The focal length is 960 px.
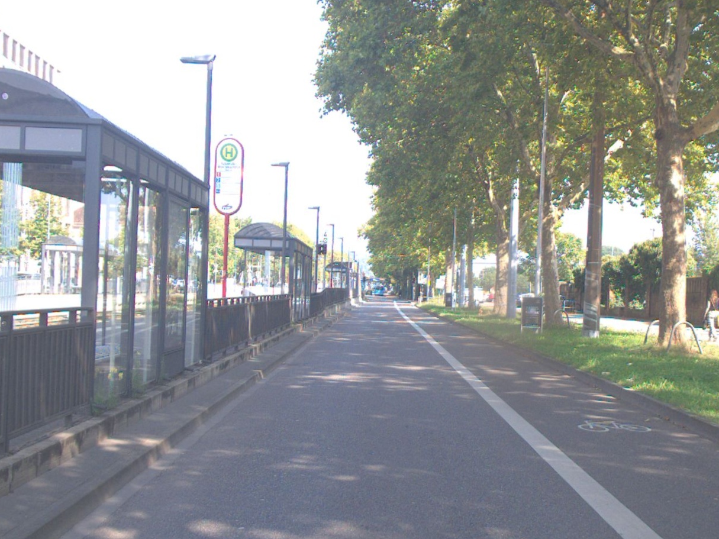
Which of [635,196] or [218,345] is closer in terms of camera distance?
[218,345]

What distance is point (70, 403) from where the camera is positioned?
7945 mm

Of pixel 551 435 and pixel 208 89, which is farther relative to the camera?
pixel 208 89

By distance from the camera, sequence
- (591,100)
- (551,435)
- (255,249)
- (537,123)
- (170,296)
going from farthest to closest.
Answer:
(537,123), (255,249), (591,100), (170,296), (551,435)

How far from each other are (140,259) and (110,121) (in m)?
1.56

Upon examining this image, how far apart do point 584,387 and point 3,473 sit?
416 inches

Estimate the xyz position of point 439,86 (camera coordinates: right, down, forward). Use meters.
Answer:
(2.86, -6.25, 34.27)

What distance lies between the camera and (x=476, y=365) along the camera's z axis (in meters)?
19.1

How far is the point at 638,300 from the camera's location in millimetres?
58729

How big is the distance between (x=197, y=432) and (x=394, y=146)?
2745cm

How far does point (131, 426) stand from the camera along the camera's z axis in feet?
31.0

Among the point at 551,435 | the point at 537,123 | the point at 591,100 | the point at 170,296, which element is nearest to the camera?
the point at 551,435

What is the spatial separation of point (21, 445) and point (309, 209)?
120 feet

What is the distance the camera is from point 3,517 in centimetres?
575

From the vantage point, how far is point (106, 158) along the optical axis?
8.86m

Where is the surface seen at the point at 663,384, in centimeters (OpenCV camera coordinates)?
(425, 154, 1320)

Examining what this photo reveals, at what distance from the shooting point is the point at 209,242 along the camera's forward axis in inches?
567

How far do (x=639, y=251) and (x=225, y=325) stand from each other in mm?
43956

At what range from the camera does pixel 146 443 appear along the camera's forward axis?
27.8 feet

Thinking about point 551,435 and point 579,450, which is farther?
point 551,435

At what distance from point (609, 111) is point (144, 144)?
2301 centimetres

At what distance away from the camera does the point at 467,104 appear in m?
32.4

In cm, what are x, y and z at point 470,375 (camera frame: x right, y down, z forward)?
(197, 178, 1678)
